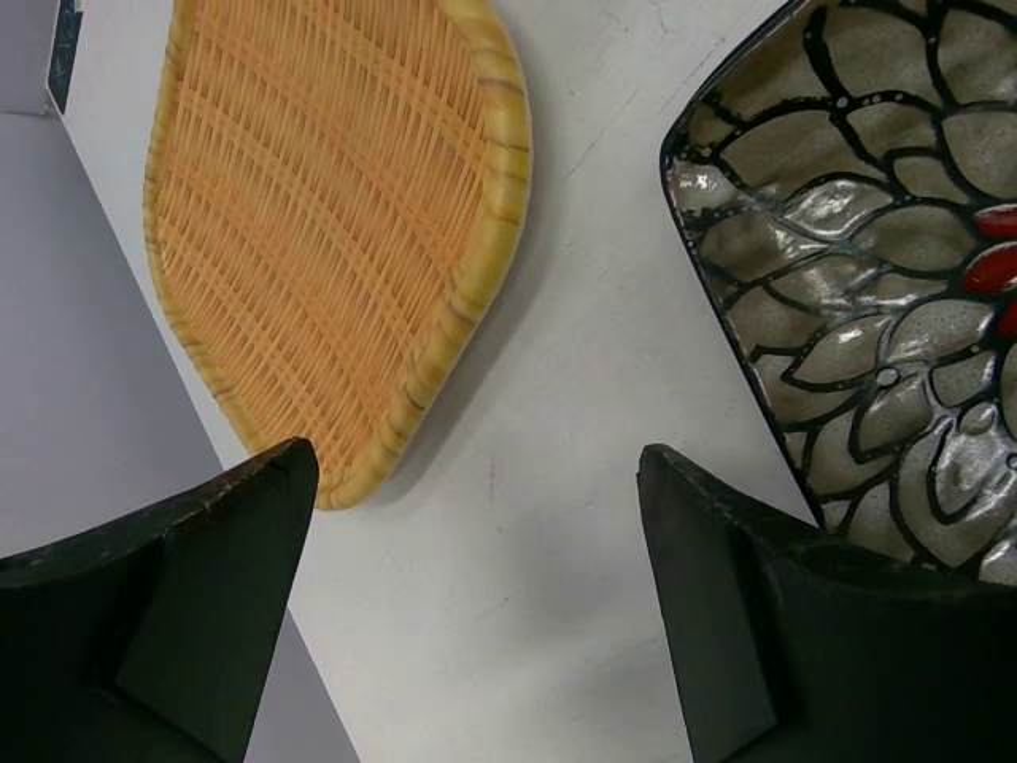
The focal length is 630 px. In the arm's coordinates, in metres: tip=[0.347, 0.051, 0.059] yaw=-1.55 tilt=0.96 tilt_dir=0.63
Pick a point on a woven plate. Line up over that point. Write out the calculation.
Woven plate: pixel (337, 178)
Spot straight below the gripper: (582, 425)
Error right in the picture: about -0.100 m
Error up in the picture: about 0.081 m
Picture right, in the arm's axes = (cos(yaw), sin(yaw)) = (cos(-1.55), sin(-1.55)) = (0.021, -1.000)
Picture up, in the arm's axes = (-sin(yaw), cos(yaw)) = (1.000, 0.021)
Move = error right * picture right + error up * picture up = -0.100 * (0.021, -1.000) + 0.081 * (1.000, 0.021) = (0.079, 0.102) m
Goal = tip + move = (0.347, 0.051) + (0.079, 0.102) = (0.426, 0.153) m
Length of the move = sqrt(0.079^2 + 0.102^2) = 0.129 m
Lined up already (within 0.02 m)? 0.129 >= 0.02, so no
